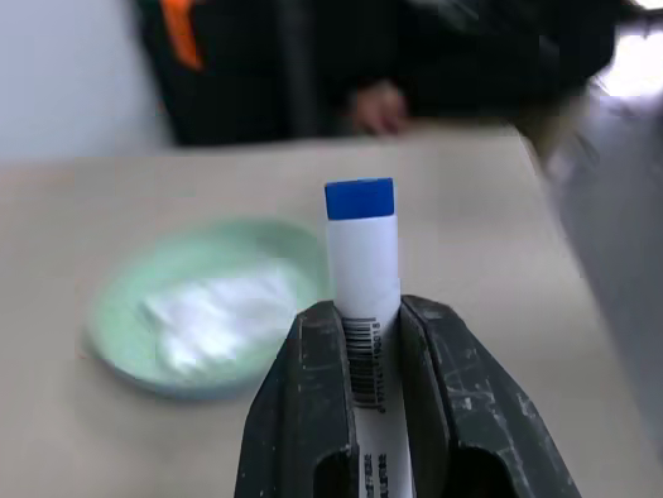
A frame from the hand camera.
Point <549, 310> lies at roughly 367 mm from the camera.
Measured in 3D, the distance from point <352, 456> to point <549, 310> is 346 mm.
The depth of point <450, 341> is 77 mm.
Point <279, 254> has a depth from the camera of 420 mm.
